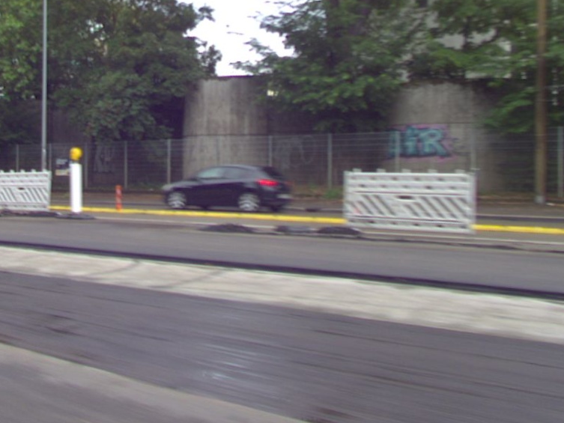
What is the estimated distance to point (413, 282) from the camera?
9016 mm

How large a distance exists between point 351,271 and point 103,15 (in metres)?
30.7

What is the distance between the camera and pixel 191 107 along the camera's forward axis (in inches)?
1307

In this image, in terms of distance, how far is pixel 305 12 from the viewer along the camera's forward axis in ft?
90.4

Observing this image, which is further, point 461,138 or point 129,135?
point 129,135

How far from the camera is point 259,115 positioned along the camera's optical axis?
106 ft

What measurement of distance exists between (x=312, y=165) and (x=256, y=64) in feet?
17.2

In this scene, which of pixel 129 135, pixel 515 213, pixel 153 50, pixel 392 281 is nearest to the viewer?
pixel 392 281

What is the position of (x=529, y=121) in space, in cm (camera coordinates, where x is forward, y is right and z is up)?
(2585, 761, 283)

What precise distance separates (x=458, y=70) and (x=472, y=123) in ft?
8.58

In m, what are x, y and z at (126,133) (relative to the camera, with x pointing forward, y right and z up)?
(32.32, -6.75, 3.32)

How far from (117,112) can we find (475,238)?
20892mm

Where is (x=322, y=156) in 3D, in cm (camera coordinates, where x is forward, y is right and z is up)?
(3296, 163, 233)

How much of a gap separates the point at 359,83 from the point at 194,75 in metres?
8.60

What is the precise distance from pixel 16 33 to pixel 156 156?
8.65m

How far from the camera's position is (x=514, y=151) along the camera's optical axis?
27.5m

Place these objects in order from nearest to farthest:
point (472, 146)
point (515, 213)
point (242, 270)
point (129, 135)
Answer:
point (242, 270) < point (515, 213) < point (472, 146) < point (129, 135)

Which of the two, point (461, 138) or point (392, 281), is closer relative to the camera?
point (392, 281)

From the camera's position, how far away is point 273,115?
32511 millimetres

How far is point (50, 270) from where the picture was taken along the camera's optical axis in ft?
32.9

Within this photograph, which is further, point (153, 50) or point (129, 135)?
point (129, 135)

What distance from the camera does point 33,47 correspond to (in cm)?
3815

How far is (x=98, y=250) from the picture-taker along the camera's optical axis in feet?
37.2
